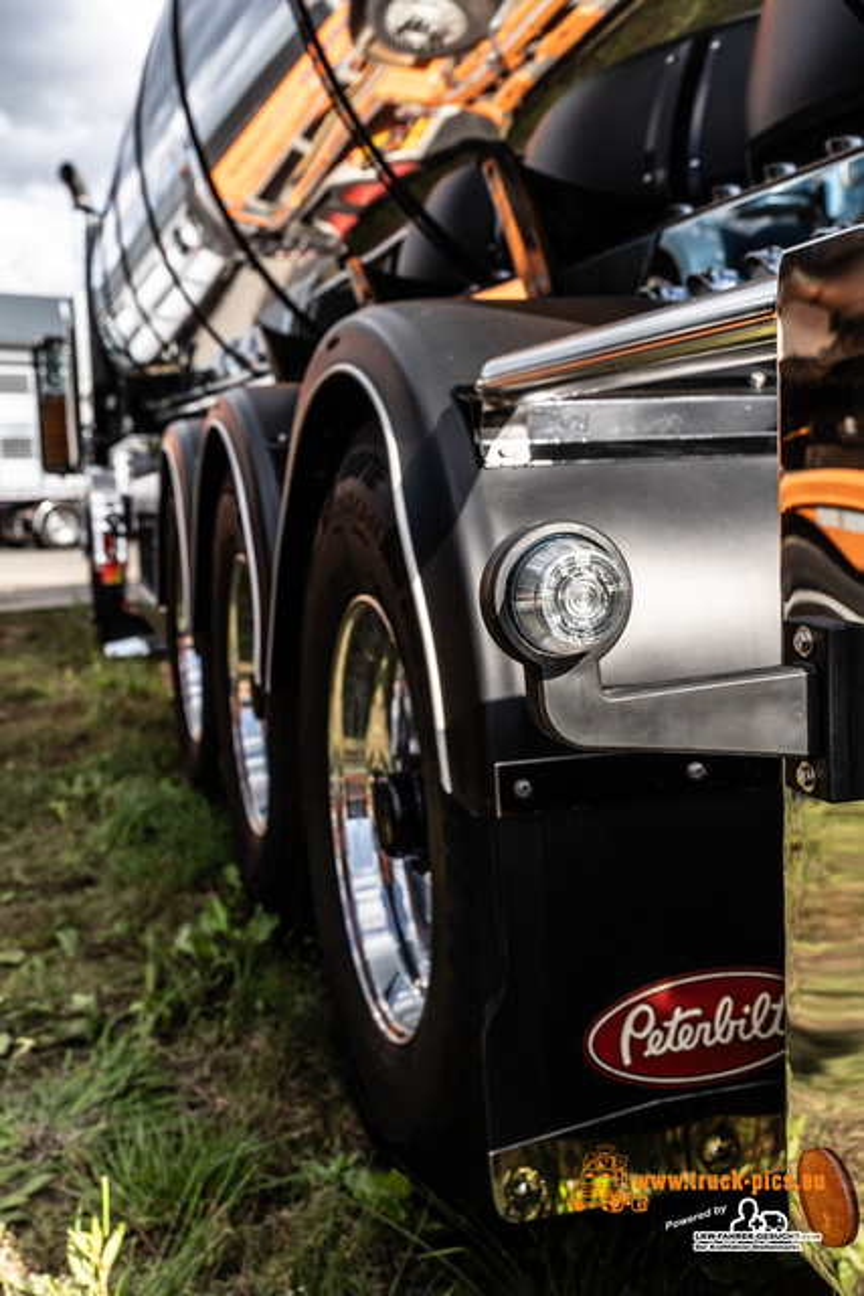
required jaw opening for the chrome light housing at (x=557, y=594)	0.11 m
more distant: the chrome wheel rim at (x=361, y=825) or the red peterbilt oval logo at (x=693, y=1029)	the chrome wheel rim
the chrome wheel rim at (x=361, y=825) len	0.57 m
